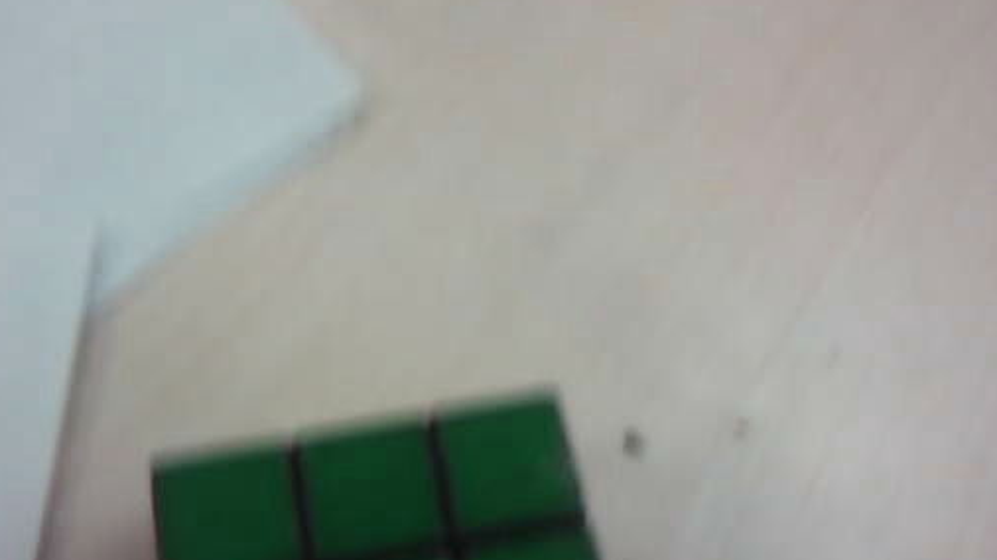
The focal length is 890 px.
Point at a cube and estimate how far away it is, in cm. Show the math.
Pixel: (371, 478)
Endpoints: (309, 499), (434, 480)
Size in the image = sqrt((434 - 309)^2 + (499 - 480)^2) = 126 px
True size: about 1.7 cm
Depth = focal length * true size / size in the image = 890 * 1.7 / 126 = 12.0 cm
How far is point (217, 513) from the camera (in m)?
0.12
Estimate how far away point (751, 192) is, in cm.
20.8
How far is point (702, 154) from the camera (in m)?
0.21
